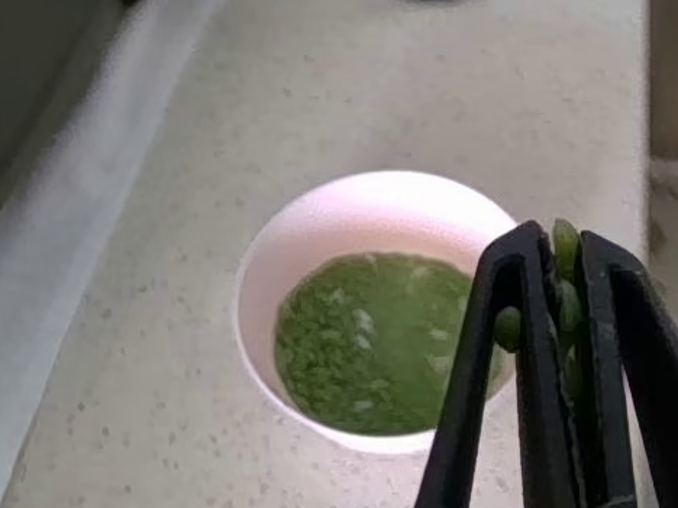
(1) between the surface at (555, 130) and the surface at (293, 245) which is further from camera
Solution: surface at (555, 130)
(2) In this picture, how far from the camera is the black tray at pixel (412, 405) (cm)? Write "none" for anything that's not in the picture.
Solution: none
